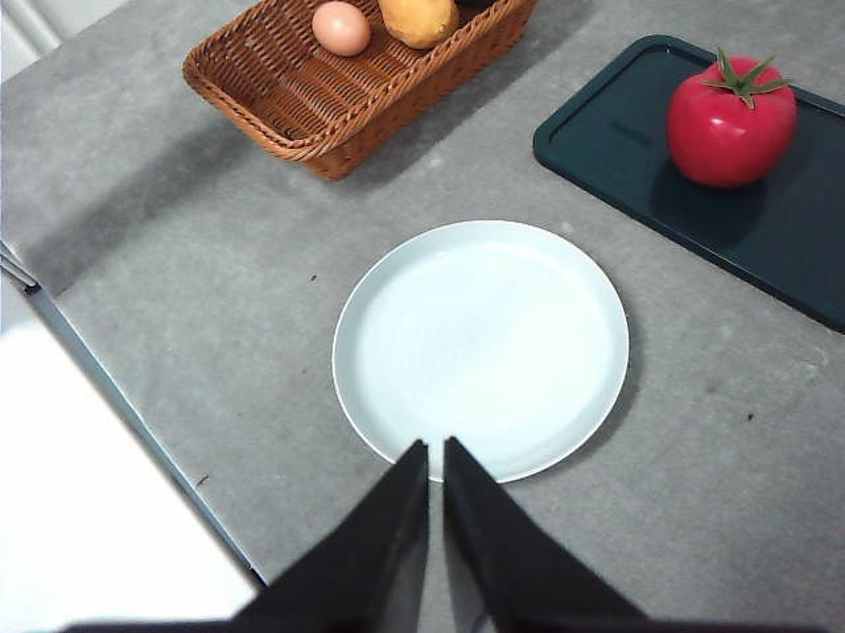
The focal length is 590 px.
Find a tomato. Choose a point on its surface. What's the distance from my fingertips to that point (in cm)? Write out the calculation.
Where the fingertips would meet: at (437, 457), depth ≈ 12.3 cm
Tomato: at (732, 112), depth ≈ 35.8 cm
Ahead = object depth - fingertip depth = 35.8 - 12.3 = 23.5 cm
Right of the fingertips ≈ 17.8 cm
Down from the fingertips ≈ -15.1 cm
Total distance = sqrt(ahead^2 + right^2 + down^2) = sqrt(23.5^2 + 17.8^2 + (-15.1)^2) = 33.1 cm
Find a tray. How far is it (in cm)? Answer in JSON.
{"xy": [773, 231], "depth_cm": 38.7}
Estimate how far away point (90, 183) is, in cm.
54.7
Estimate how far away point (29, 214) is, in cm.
54.2
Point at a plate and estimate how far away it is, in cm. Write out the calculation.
Pixel: (482, 335)
Edge pixels: (333, 351), (627, 351)
Size in pixels = 627 - 333 = 294 px
Physical size ≈ 18.4 cm
Distance from the camera = focal length * physical size / size in pixels = 590 * 18.4 / 294 = 36.9 cm
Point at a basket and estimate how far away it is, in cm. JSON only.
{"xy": [318, 108], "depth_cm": 53.2}
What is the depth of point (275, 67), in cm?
55.4
